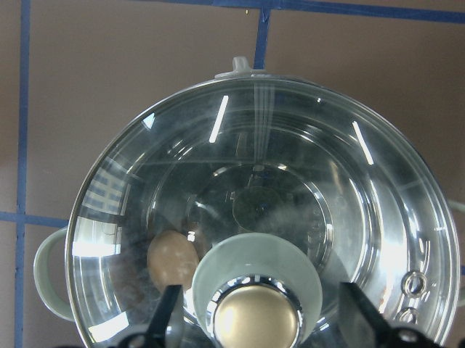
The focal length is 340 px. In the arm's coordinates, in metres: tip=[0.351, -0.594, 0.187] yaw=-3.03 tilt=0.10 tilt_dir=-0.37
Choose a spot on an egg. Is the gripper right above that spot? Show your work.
Egg: pixel (171, 255)
Going straight down, the gripper lands at: (259, 297)
Error right in the image ≈ -0.070 m
Error up in the image ≈ -0.009 m, after correcting for the viewing angle (in raw pixels, the point is above the landing spot)
Image right, in the arm's axes = (cos(yaw), sin(yaw)) = (cos(-3.03), sin(-3.03)) = (-0.994, -0.111)
Image up, in the arm's axes = (-sin(yaw), cos(yaw)) = (0.111, -0.994)
Move = error right × image right + error up × image up = -0.070 × (-0.994, -0.111) + (-0.009) × (0.111, -0.994) = (0.069, 0.017) m
Goal = tip + move = (0.351, -0.594) + (0.069, 0.017) = (0.420, -0.577) m
Length of the move = √(0.069² + 0.017²) = 0.071 m
Lined up (within 0.02 m)? 0.071 ≥ 0.02, so no
